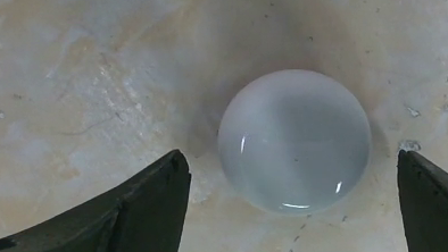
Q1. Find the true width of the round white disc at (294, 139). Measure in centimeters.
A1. About 5.3 centimeters

